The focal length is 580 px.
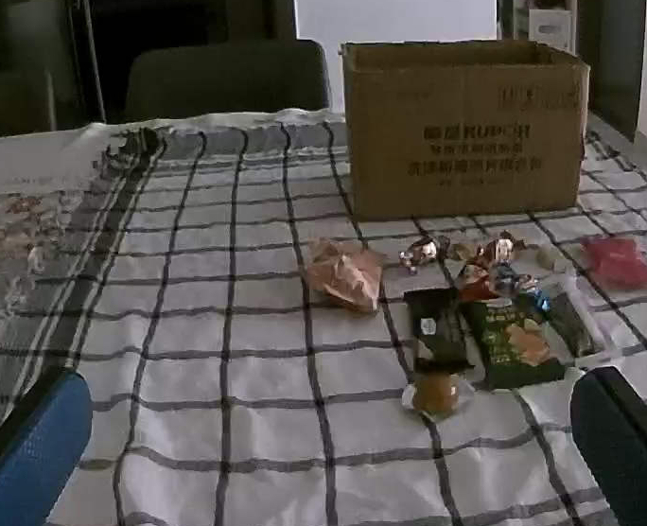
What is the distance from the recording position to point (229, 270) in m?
0.513

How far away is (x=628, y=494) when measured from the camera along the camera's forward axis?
0.085 m

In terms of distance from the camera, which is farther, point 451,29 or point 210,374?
point 451,29

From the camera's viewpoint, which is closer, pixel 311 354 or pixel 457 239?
pixel 311 354

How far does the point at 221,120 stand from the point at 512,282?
62.2 centimetres

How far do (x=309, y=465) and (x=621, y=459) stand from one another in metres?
0.249

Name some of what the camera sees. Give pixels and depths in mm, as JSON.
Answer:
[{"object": "soft checked cloth", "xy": [299, 509], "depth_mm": 290}]

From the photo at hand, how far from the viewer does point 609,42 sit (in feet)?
9.977

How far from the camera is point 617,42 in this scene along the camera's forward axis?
2.940 m

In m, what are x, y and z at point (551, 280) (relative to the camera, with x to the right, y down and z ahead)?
(0.183, 0.017, 0.443)

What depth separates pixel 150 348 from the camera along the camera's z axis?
417mm

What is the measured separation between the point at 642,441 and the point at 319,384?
0.994 feet

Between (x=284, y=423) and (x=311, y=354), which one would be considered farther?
(x=311, y=354)

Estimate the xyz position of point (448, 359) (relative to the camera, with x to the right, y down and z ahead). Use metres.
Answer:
(0.083, 0.065, 0.380)

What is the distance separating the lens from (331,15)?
1.579 metres

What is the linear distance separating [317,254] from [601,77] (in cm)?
345.4

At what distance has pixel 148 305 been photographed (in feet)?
1.535

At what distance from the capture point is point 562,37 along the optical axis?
342.5 centimetres
